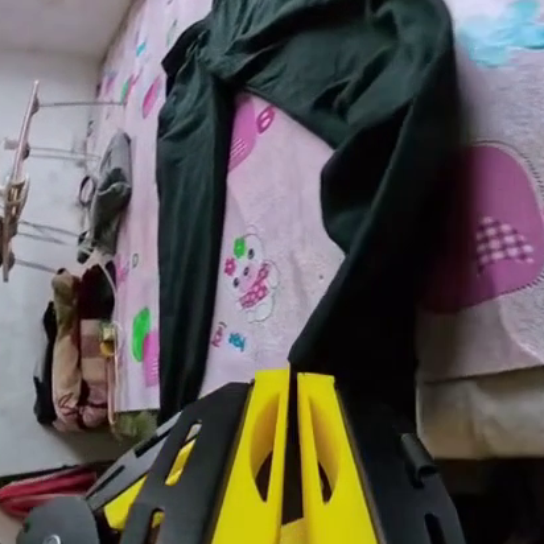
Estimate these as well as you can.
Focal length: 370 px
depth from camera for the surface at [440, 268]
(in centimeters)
32.7 centimeters.
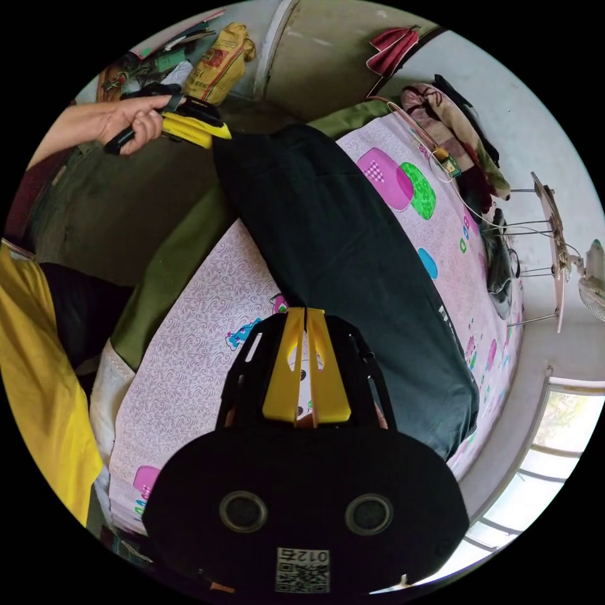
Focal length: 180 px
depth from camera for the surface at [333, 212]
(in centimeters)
24.6 centimeters.
